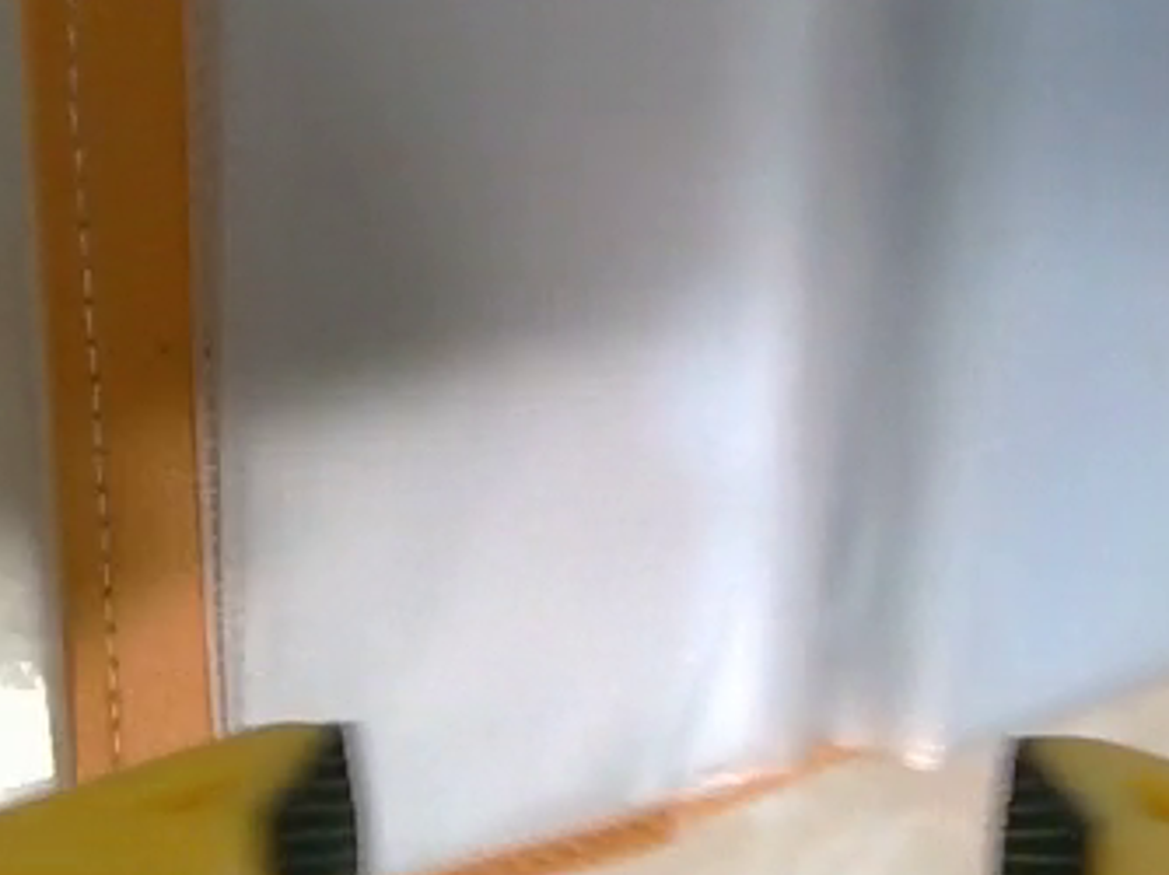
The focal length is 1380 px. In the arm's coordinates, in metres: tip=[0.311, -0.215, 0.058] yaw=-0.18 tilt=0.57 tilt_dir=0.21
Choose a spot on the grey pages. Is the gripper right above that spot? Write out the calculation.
Grey pages: pixel (799, 320)
Spot straight below the gripper: (477, 590)
Offset right in the picture: about 0.034 m
Offset up in the picture: about 0.021 m
Picture right, in the arm's axes = (cos(yaw), sin(yaw)) = (cos(-0.18), sin(-0.18)) = (0.984, -0.179)
Picture up, in the arm's axes = (-sin(yaw), cos(yaw)) = (0.179, 0.984)
Move = offset right * picture right + offset up * picture up = 0.034 * (0.984, -0.179) + 0.021 * (0.179, 0.984) = (0.037, 0.015) m
Target = tip + move = (0.311, -0.215) + (0.037, 0.015) = (0.348, -0.200) m
Distance to move = sqrt(0.037^2 + 0.015^2) = 0.040 m
Lined up (within 0.02 m)? 0.040 >= 0.02, so no
